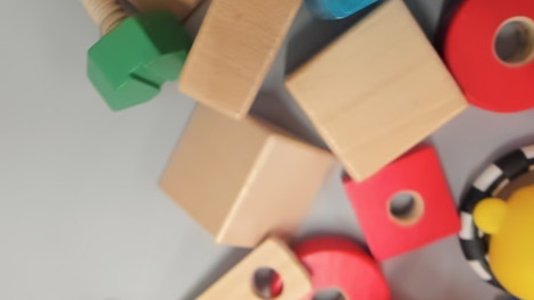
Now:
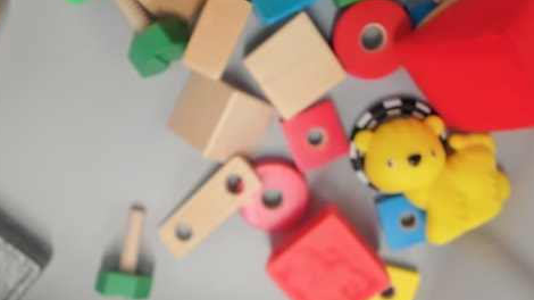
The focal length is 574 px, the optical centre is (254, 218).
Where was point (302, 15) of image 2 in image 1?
[395, 2]
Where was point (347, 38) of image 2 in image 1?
[469, 41]
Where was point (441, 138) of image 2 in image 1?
out of view
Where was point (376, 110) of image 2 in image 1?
[509, 162]
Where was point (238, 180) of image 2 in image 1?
[272, 275]
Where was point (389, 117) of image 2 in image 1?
[531, 175]
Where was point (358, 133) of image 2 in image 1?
[479, 201]
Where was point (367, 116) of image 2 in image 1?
[494, 172]
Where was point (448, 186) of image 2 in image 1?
out of view
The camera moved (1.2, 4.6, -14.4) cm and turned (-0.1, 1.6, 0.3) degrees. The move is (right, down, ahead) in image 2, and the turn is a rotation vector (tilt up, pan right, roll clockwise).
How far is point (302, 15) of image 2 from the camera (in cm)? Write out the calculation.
In image 1: (395, 2)
Lens distortion: small
With the camera's turn undone = (395, 2) rotated by (0.1, -1.6, -0.3) degrees = (377, 2)
Shift in x = 377 - 302 = 75 px
Pixels from centre = 377 - 254 = 123 px
Depth = (focal length * move right - pixels from centre * move ahead) / shift = (574 * 1.2 - 123 * (-14.4)) / 75 = (688.8 - (-1771.2)) / 75 = 2460 / 75 = 32.8 cm
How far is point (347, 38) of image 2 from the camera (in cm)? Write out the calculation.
In image 1: (469, 41)
Lens distortion: small
With the camera's turn undone = (469, 41) rotated by (0.1, -1.6, -0.3) degrees = (450, 41)
Shift in x = 450 - 347 = 103 px
Pixels from centre = 450 - 254 = 196 px
Depth = (focal length * move right - pixels from centre * move ahead) / shift = (574 * 1.2 - 196 * (-14.4)) / 103 = (688.8 - (-2822.4)) / 103 = 3511.2 / 103 = 34.1 cm
